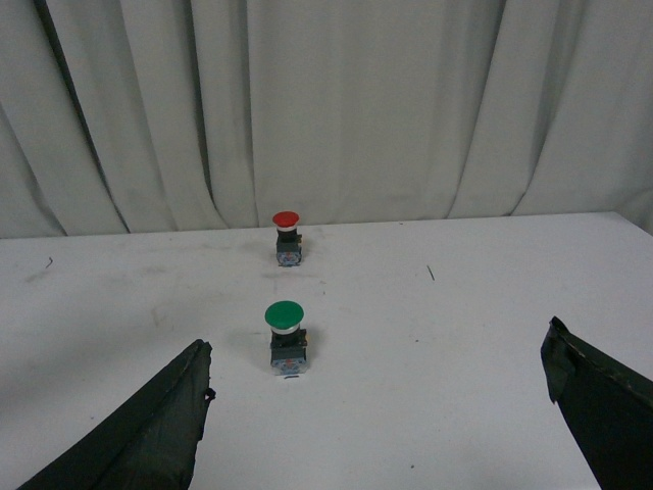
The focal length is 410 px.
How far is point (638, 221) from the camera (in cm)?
73.3
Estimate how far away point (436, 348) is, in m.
0.46
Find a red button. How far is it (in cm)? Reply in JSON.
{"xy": [287, 218], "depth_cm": 58.2}
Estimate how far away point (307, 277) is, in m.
0.58
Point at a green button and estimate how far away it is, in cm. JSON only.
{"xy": [284, 315], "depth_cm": 39.6}
